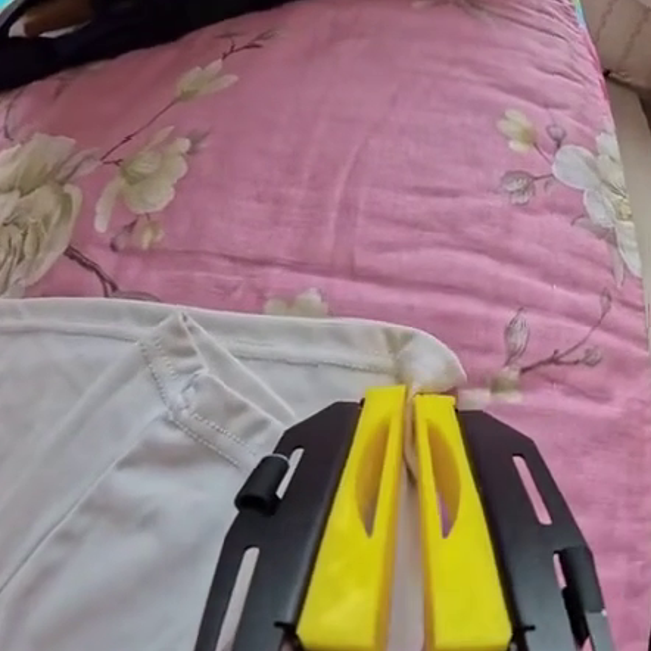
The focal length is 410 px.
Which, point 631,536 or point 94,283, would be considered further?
point 94,283

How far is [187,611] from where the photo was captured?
0.480 feet

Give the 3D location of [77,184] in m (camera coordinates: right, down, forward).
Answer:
(-0.190, -0.108, 0.283)

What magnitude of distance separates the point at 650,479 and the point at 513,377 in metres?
0.10

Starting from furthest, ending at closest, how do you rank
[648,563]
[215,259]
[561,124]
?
1. [561,124]
2. [215,259]
3. [648,563]

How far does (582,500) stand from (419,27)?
0.43m

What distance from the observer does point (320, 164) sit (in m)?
0.26

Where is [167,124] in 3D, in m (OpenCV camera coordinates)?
(-0.127, -0.155, 0.299)

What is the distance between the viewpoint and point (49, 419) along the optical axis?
0.20m

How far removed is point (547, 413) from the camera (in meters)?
0.17

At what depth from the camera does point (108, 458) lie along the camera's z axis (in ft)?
0.61

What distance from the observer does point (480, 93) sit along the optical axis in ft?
0.96

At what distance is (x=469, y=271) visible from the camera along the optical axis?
21.2 centimetres

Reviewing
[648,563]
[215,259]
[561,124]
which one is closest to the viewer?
[648,563]

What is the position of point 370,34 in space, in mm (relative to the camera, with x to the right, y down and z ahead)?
(28, -278, 348)

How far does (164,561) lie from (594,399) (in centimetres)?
21.8

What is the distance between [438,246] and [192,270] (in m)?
0.14

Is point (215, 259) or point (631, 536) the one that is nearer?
point (631, 536)

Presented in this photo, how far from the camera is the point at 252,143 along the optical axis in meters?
0.28

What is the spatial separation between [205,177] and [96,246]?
3.20 inches

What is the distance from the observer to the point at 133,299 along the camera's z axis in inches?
8.90

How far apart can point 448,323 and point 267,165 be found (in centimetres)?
15.6

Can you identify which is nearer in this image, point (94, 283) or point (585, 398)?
point (585, 398)
